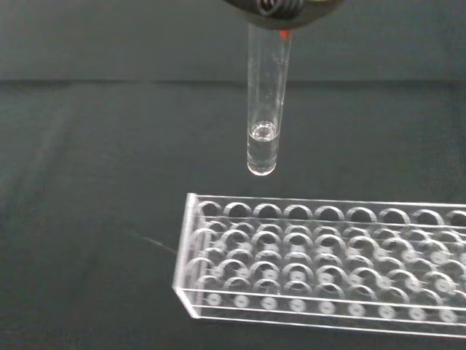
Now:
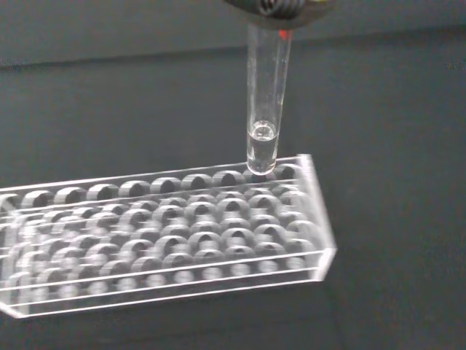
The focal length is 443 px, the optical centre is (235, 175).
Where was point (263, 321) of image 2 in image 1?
out of view
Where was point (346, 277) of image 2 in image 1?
out of view
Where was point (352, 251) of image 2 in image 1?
out of view
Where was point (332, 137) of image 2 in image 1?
out of view
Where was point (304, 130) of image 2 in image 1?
out of view
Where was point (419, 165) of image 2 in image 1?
out of view
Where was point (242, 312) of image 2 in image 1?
out of view
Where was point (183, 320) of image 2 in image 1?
out of view
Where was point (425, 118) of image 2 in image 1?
out of view
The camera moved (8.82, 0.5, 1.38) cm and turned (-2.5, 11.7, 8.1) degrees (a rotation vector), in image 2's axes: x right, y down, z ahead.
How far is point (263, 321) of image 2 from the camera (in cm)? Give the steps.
In image 1: out of view, so can't triangulate
Depth by eye ≈ 36.0 cm
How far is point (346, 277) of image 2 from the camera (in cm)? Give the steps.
In image 1: out of view, so can't triangulate
Depth by eye ≈ 37.8 cm
